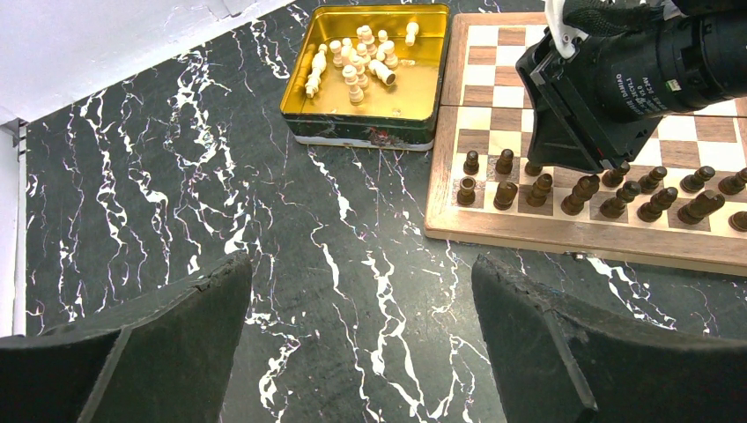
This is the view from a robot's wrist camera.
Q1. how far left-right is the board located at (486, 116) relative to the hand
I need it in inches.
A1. Right: 5.0 in.

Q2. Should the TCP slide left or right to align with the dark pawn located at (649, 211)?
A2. Right.

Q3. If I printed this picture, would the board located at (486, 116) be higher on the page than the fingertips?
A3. Yes.

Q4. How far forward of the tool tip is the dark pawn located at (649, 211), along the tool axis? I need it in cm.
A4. 12.3 cm.

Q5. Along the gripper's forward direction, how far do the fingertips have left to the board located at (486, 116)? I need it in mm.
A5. 251 mm.

